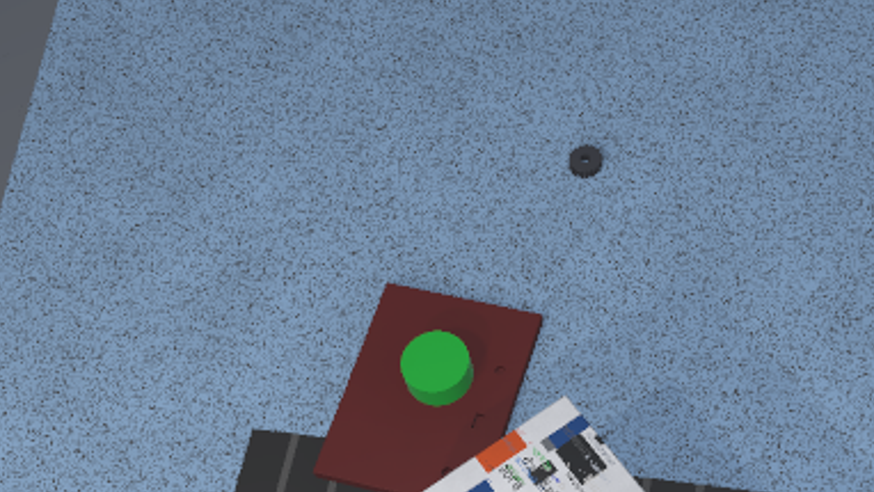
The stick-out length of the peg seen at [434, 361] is 2.1 centimetres.
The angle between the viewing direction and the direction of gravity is 34 degrees.
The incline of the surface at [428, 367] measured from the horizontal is 0 degrees.
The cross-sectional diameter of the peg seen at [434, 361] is 4.7 centimetres.
